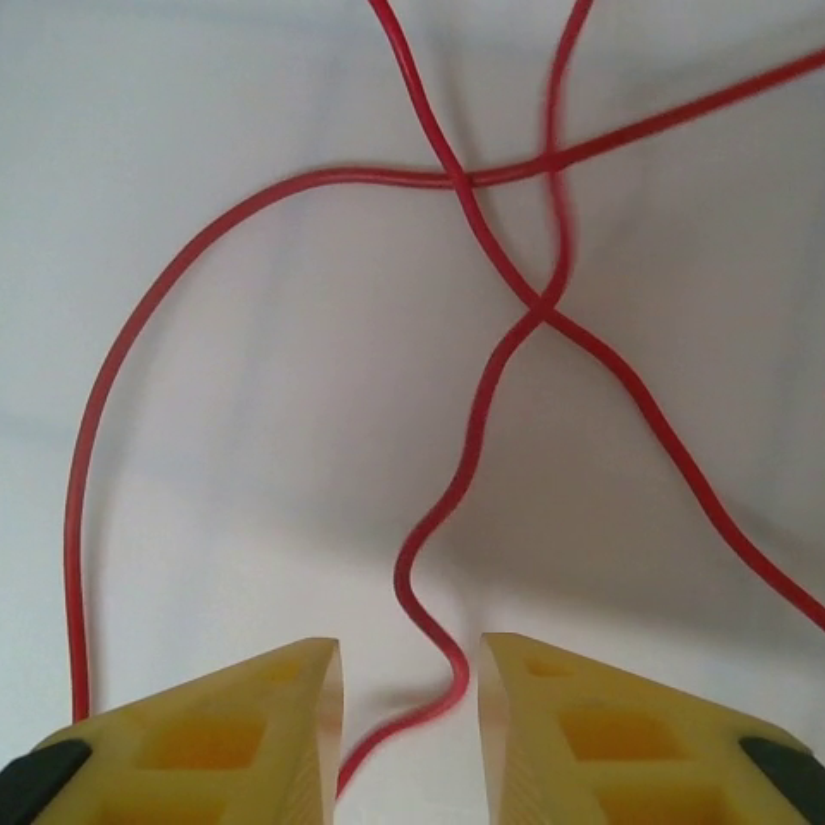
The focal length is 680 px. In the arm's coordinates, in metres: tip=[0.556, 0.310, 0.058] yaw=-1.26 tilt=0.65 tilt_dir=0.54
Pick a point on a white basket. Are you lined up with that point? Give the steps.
White basket: pixel (54, 141)
Going straight down, the gripper lands at: (440, 634)
Gap right in the image: about -0.084 m
Gap up in the image: about 0.108 m
Image right, in the arm's axes = (cos(yaw), sin(yaw)) = (cos(-1.26), sin(-1.26)) = (0.306, -0.952)
Image up, in the arm's axes = (-sin(yaw), cos(yaw)) = (0.952, 0.306)
Move = gap right * image right + gap up * image up = -0.084 * (0.306, -0.952) + 0.108 * (0.952, 0.306) = (0.077, 0.113) m
Goal = tip + move = (0.556, 0.310) + (0.077, 0.113) = (0.633, 0.423) m
Distance to move = sqrt(0.077^2 + 0.113^2) = 0.137 m
Lined up (within 0.02 m)? 0.137 >= 0.02, so no
